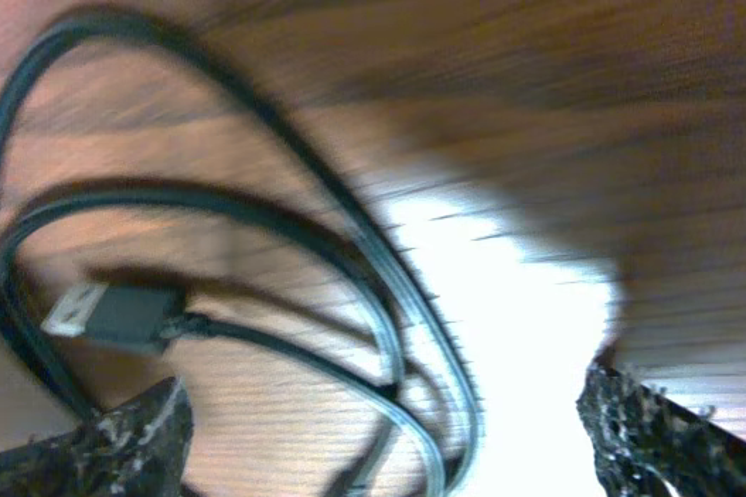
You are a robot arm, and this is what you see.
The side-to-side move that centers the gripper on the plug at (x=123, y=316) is 61 millimeters left.
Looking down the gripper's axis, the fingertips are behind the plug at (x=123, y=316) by 19 millimeters.
